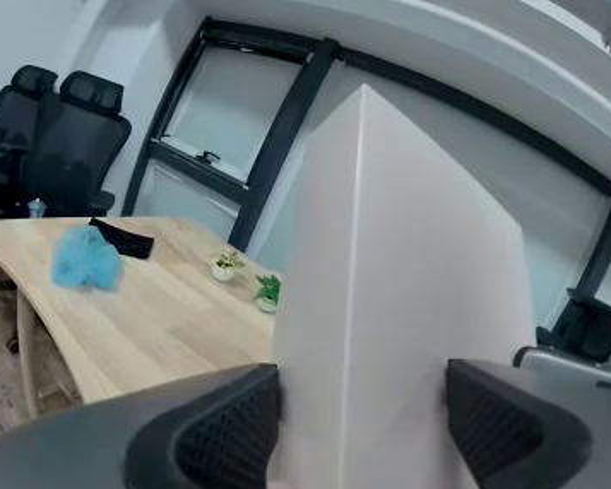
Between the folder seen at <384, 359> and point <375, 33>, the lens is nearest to the folder seen at <384, 359>.
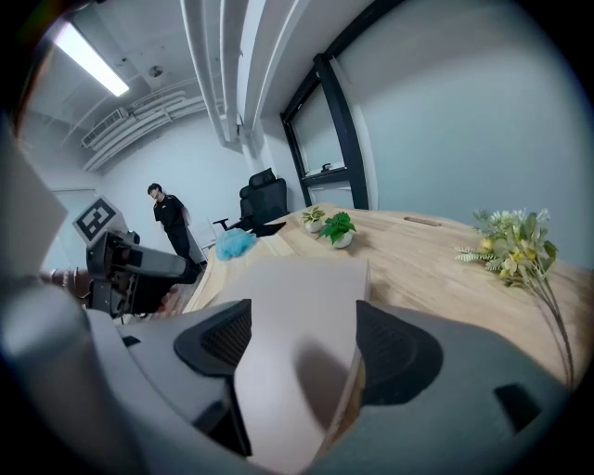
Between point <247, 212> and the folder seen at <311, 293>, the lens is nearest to the folder seen at <311, 293>.
